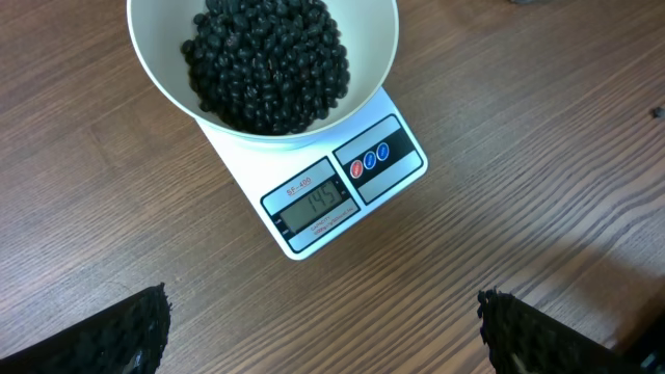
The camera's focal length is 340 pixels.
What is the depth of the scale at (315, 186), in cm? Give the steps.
Actual span ≈ 15.1 cm
Opposite edges: (246, 196), (391, 100)
Apparent span = sqrt((391 - 246)^2 + (196 - 100)^2) = 174 px
Distance = focal length * actual span / apparent span = 340 * 15.1 / 174 = 29.5 cm
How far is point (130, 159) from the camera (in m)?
0.28
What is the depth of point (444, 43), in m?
0.34
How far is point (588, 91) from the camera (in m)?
0.36
